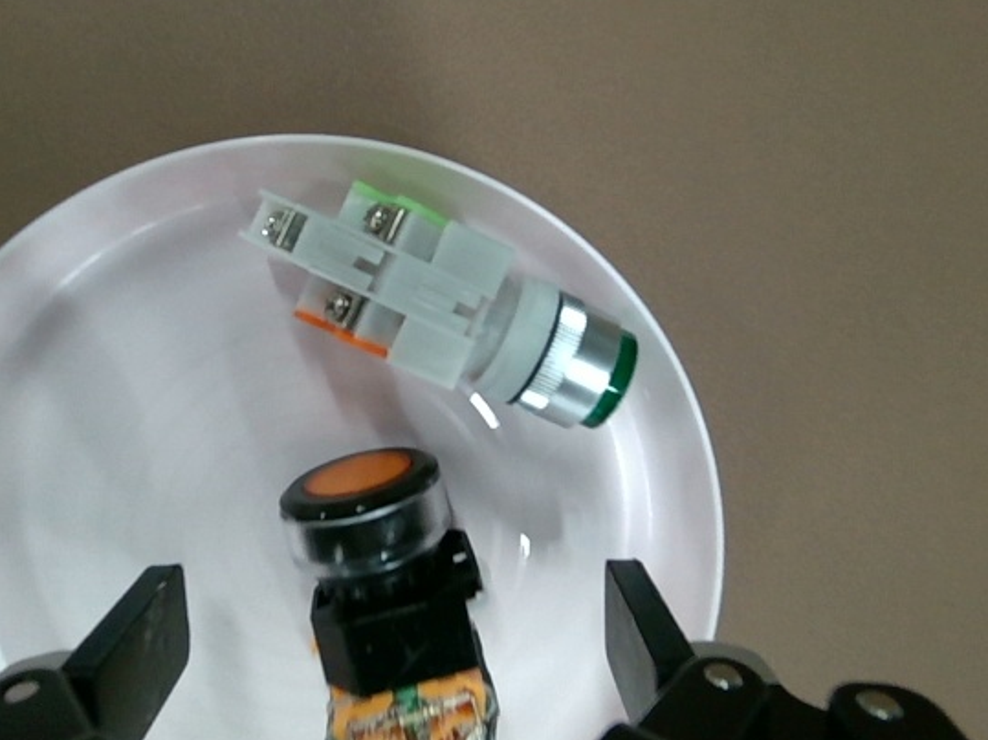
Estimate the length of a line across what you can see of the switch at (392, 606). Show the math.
Physical size ≈ 3.5 cm
Endpoints: (311, 623), (480, 589)
Apparent size = √((480 − 311)² + (623 − 589)²) = 172 px
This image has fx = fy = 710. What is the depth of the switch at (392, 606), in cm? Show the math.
Depth = focal length × physical size / apparent size = 710 × 3.5 / 172 = 14.4 cm
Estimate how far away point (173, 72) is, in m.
0.16
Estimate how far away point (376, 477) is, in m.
0.15
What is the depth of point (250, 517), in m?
0.17
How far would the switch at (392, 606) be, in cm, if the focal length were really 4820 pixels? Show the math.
Depth = focal length × physical size / apparent size = 4820 × 3.5 / 172 = 98.1 cm
